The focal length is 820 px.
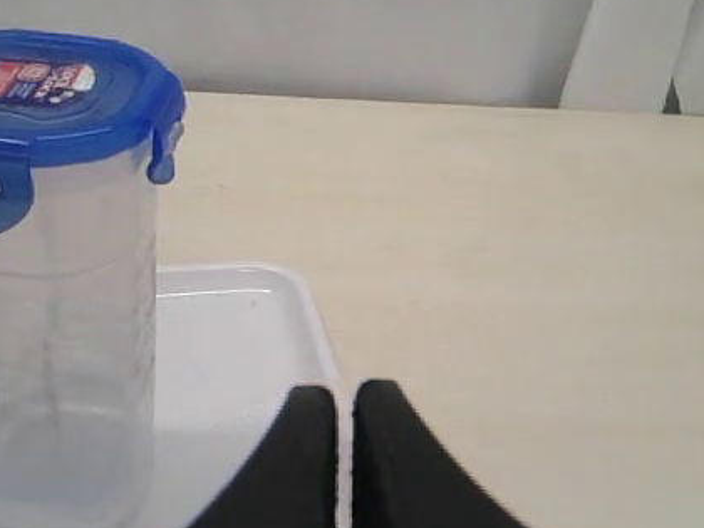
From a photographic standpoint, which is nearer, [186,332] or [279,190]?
[186,332]

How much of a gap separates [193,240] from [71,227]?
27.4 cm

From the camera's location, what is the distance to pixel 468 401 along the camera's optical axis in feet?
1.35

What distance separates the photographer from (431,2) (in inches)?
27.13

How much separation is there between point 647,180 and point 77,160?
519mm

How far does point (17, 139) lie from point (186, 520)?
0.19 meters

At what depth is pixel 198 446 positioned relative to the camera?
367 millimetres

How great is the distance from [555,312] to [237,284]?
7.21 inches

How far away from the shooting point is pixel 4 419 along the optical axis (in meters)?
0.28

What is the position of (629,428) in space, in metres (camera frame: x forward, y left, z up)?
(0.408, -0.133, -0.079)

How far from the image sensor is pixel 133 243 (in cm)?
25.1

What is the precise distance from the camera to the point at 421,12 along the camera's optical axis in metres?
0.69

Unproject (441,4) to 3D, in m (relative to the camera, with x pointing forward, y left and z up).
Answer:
(0.691, -0.074, 0.217)

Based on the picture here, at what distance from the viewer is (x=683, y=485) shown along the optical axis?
381 mm

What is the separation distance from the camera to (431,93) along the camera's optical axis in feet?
2.42

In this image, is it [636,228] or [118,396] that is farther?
[636,228]

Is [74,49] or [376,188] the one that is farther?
[376,188]

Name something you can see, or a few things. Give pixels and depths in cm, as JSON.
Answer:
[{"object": "tray", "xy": [235, 336], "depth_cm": 43.3}]
